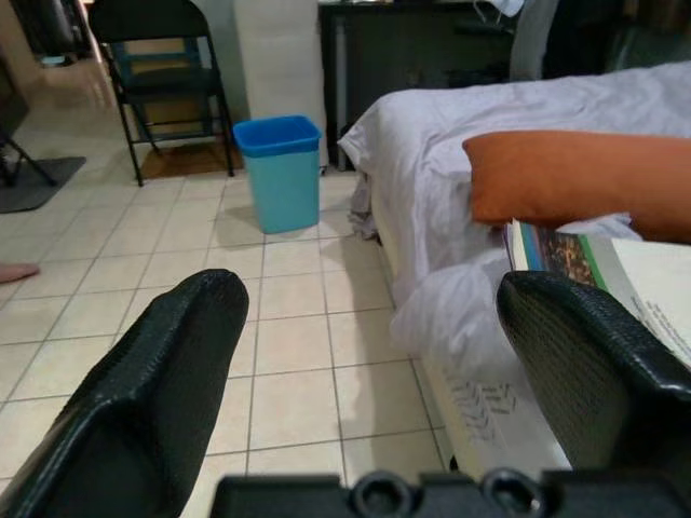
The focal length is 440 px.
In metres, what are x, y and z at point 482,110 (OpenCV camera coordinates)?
(0.316, -0.344, 1.067)

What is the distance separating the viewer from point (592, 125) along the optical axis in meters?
0.97

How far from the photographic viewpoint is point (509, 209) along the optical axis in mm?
585

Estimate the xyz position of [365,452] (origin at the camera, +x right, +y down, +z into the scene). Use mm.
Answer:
(32, 385, 875)

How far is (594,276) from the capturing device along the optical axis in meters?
0.49

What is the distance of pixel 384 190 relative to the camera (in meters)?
1.02

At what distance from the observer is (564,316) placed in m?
0.08

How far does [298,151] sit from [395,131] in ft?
1.47

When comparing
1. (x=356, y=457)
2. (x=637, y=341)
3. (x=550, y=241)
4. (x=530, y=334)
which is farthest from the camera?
(x=356, y=457)

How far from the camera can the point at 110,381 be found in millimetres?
61

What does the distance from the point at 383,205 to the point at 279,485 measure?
101.8 centimetres

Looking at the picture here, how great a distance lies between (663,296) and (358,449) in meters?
0.61

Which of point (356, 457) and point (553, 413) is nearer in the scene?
point (553, 413)

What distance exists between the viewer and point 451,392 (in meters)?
0.69

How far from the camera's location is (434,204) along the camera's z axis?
2.586ft

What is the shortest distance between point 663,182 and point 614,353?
0.64m

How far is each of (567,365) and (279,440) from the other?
0.92m

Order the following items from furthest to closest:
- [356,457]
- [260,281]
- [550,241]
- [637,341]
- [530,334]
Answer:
[260,281]
[356,457]
[550,241]
[530,334]
[637,341]

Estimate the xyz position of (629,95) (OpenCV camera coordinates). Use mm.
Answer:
(696, -397, 1118)

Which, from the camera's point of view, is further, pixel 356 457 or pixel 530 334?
pixel 356 457

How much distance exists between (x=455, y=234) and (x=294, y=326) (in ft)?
1.96

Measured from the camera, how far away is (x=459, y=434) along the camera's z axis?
0.67 meters
